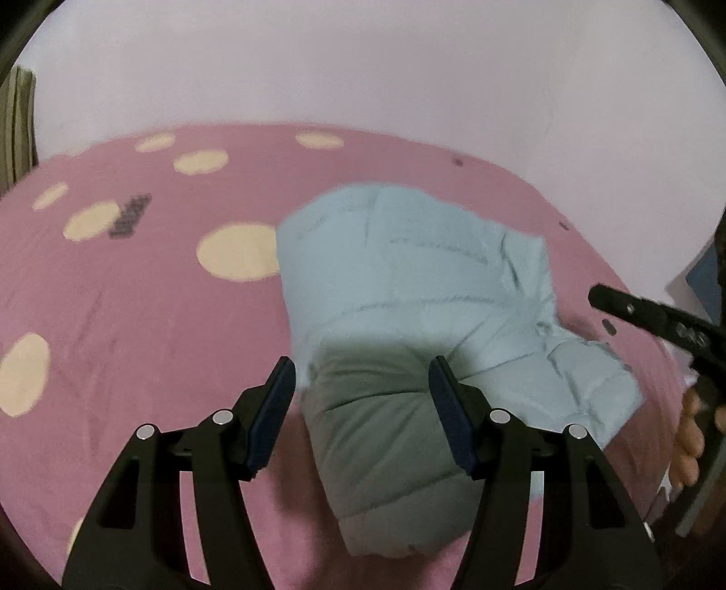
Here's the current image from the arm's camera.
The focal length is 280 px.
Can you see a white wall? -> Yes.
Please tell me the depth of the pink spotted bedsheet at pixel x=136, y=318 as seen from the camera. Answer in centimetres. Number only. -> 17.9
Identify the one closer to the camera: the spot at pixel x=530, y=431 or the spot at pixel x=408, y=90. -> spot at pixel x=530, y=431
